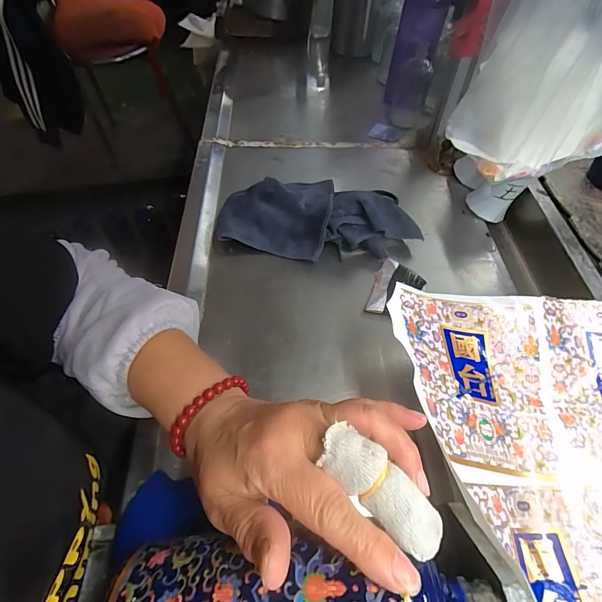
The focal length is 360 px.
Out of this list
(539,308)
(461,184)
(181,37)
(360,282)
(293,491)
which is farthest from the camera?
(181,37)

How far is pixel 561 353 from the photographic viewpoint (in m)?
0.324

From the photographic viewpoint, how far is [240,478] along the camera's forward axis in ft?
0.596

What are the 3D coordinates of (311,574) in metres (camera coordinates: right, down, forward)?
(0.005, 0.127, 0.168)

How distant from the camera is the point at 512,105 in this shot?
276 millimetres

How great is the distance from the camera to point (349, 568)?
166 millimetres

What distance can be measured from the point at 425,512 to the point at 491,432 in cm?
14.2

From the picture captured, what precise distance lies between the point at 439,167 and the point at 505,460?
0.458 metres

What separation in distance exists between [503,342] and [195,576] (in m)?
0.294

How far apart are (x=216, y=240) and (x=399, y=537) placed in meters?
0.392

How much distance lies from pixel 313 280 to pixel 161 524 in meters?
0.284

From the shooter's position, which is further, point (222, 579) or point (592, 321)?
point (592, 321)

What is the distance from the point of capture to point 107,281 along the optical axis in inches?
11.90

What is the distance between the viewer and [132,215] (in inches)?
48.14

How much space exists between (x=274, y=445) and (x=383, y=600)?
79 mm

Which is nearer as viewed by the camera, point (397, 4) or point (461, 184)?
point (461, 184)

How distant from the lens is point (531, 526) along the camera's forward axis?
25.4cm

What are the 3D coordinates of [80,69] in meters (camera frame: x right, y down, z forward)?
(-0.872, -0.912, 1.430)

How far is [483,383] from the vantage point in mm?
306

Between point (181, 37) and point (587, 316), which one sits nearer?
point (587, 316)

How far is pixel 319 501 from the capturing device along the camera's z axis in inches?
6.45

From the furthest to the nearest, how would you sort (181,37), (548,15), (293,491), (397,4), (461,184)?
(181,37)
(397,4)
(461,184)
(548,15)
(293,491)

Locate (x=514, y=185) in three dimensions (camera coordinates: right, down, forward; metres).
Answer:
(0.282, -0.153, 0.479)
